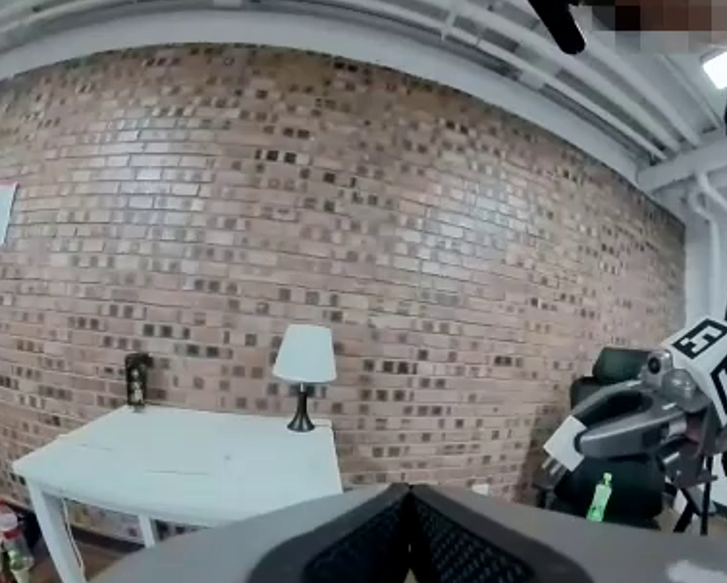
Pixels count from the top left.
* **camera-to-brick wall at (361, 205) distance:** 118.3 cm
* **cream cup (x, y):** not in the image
